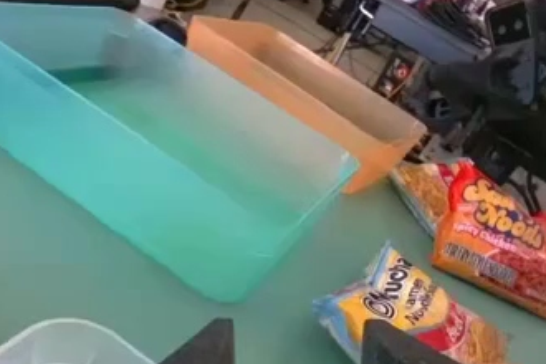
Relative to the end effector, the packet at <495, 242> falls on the right.
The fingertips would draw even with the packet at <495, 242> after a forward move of 37.6 cm.
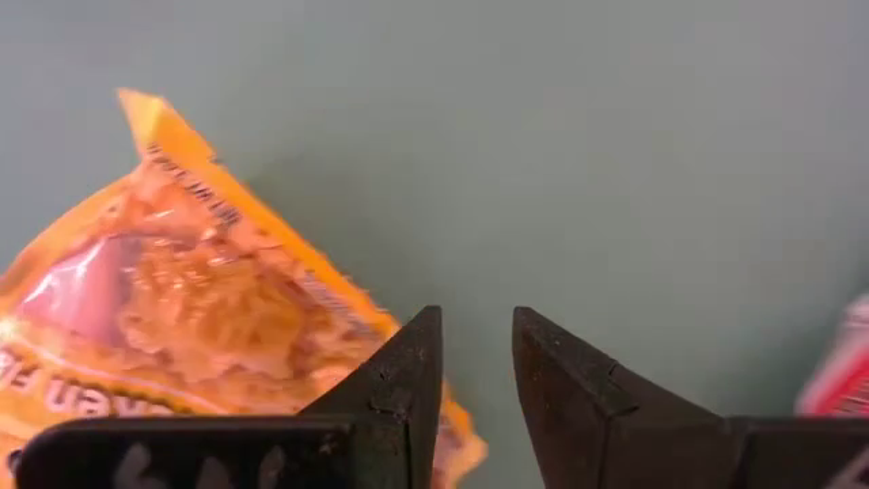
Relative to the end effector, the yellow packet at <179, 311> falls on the left.
